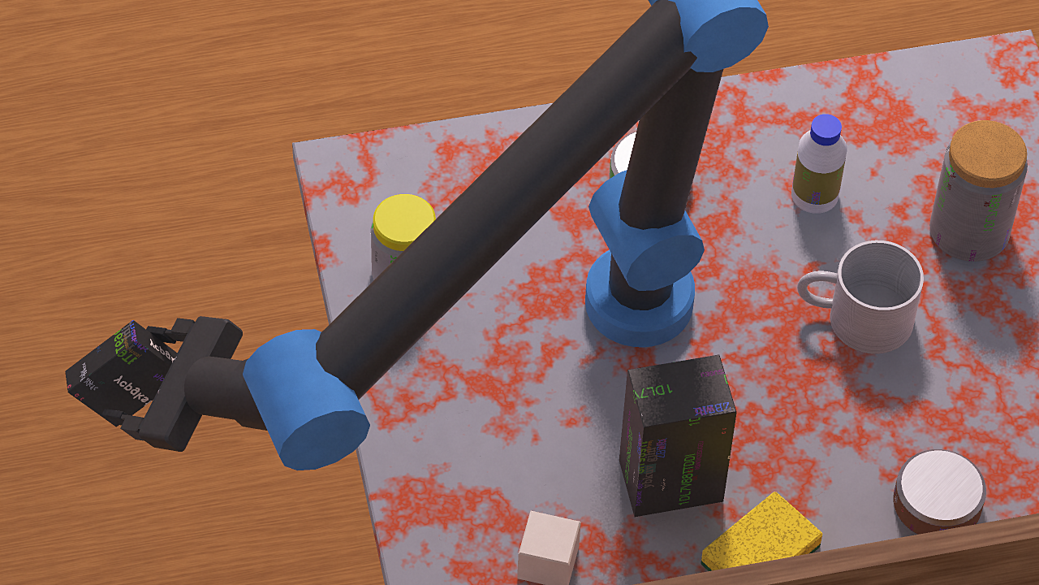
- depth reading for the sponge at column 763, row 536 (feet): 10
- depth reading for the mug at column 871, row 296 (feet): 10
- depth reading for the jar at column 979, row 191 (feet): 10
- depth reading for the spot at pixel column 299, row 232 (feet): 13
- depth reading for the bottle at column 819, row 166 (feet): 10
